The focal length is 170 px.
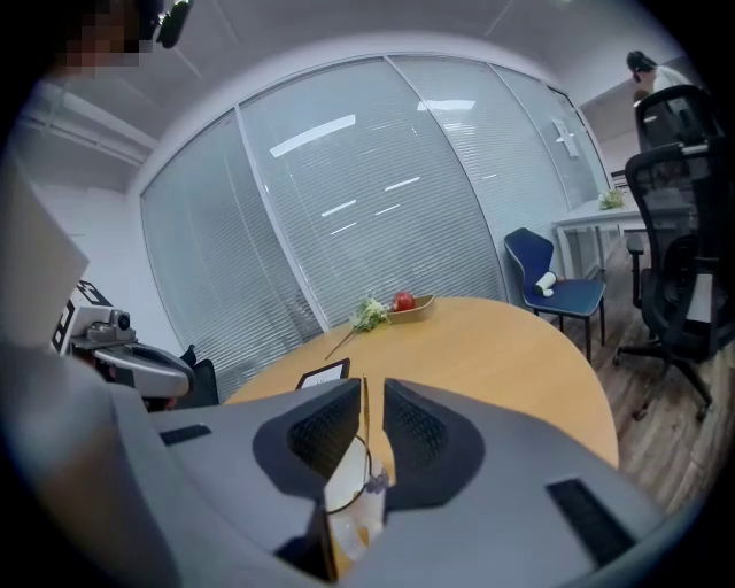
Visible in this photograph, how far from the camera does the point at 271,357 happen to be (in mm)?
915

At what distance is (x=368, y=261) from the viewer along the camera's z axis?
0.856 metres

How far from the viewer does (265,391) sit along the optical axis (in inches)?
18.68

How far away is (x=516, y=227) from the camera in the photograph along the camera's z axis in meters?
0.861

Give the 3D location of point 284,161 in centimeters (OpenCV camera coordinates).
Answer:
(-46.5, -72.2, 74.3)

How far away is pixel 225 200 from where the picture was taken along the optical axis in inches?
29.65

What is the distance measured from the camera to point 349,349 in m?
0.547

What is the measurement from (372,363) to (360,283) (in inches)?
20.41

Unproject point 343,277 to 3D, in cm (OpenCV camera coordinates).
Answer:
(-13.3, -8.8, 86.3)

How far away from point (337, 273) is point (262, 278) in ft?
1.356

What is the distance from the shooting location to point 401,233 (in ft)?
2.771

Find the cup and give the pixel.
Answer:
(347, 505)

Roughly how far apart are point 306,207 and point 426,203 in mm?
624

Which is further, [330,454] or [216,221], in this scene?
[216,221]

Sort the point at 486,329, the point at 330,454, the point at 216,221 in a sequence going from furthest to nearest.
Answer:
the point at 216,221 > the point at 486,329 > the point at 330,454

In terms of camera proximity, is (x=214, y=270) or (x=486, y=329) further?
(x=214, y=270)

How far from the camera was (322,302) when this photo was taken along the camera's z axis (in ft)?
2.875

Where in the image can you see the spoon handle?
(364, 420)

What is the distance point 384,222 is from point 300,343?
793 mm
